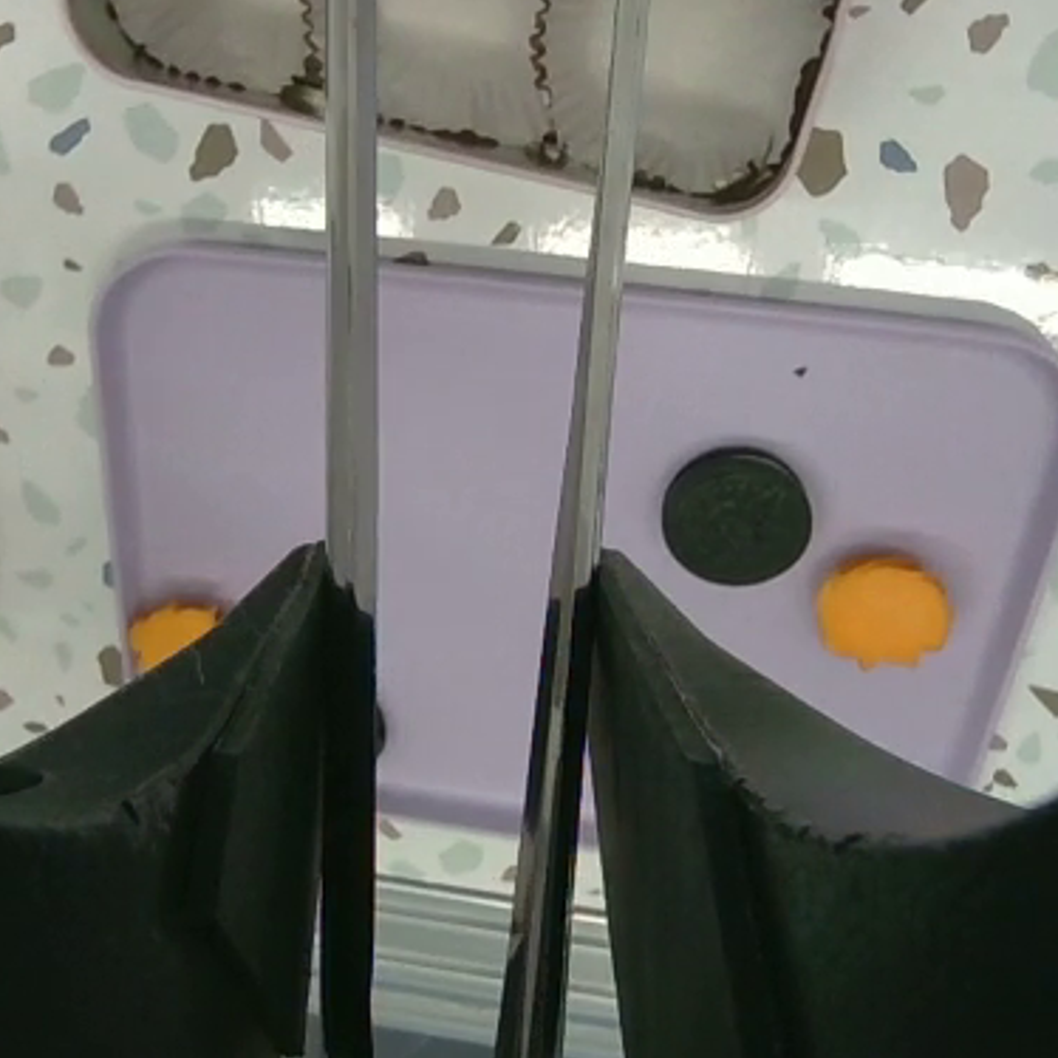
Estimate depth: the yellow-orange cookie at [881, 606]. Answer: 0.349 m
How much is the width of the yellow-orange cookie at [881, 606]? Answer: 0.040 m
